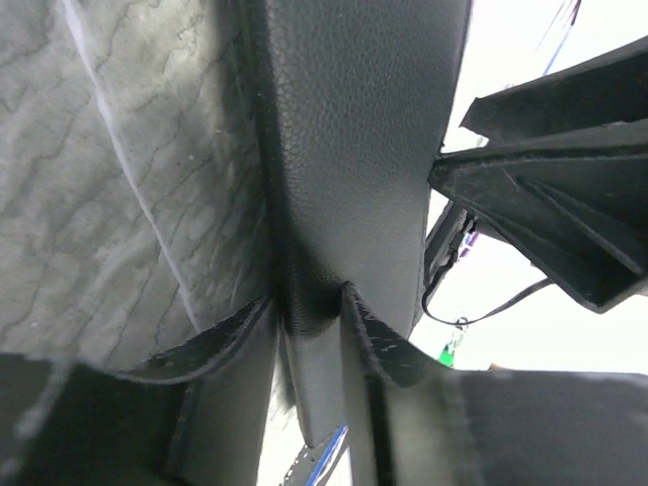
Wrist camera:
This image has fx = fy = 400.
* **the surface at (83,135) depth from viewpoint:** 73 mm
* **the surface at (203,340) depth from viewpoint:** 89 mm
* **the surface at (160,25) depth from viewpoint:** 76 mm
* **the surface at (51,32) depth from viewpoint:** 63 mm
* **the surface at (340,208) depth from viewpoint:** 130 mm
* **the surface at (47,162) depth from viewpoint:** 69 mm
